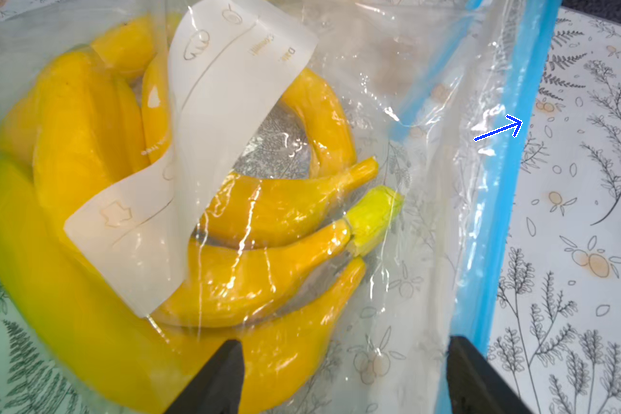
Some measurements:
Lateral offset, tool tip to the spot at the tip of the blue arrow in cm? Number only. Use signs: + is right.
6.1

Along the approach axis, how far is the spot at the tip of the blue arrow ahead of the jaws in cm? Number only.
4.4

